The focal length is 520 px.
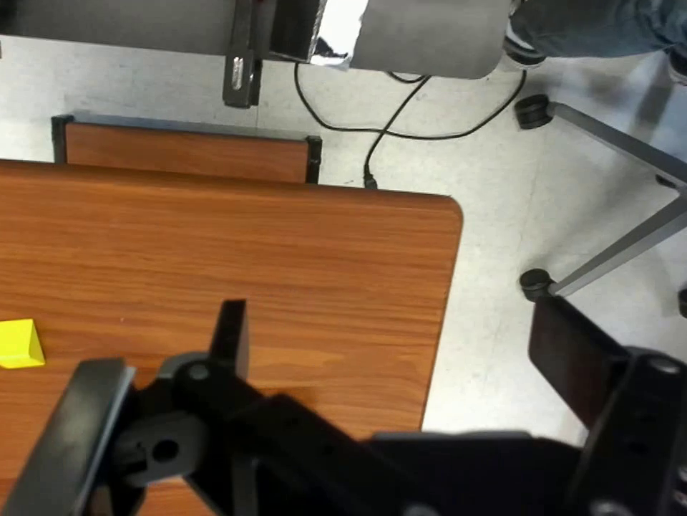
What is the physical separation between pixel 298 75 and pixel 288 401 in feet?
3.145

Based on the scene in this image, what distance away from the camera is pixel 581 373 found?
13.9 cm

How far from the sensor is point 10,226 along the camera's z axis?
0.352m

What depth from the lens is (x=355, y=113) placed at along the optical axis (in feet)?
3.303

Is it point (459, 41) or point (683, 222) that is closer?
point (459, 41)

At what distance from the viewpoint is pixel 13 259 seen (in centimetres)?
35.9

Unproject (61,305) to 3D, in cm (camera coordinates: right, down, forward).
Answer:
(-20.8, 3.5, 37.3)

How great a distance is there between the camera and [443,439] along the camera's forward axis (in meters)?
0.097

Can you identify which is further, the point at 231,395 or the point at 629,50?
the point at 629,50

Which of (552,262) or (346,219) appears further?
(552,262)

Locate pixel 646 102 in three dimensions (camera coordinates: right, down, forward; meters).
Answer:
(0.580, -0.300, 1.060)

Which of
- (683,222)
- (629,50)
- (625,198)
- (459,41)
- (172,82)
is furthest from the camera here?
(625,198)

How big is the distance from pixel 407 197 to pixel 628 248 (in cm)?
77.4

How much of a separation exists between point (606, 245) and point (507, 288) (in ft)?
0.719

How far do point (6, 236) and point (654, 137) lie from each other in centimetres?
114.0

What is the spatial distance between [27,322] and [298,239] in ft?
0.690

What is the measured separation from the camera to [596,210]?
111.9cm

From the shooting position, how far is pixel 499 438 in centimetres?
9.9

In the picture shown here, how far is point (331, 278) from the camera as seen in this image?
1.273 ft

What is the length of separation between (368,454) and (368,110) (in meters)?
0.978

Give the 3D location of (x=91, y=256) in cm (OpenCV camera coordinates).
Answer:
(-18.0, -0.1, 36.4)

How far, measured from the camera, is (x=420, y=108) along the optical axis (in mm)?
1014

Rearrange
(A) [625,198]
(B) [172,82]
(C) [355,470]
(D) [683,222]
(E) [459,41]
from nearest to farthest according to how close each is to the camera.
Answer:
(C) [355,470] → (E) [459,41] → (D) [683,222] → (B) [172,82] → (A) [625,198]
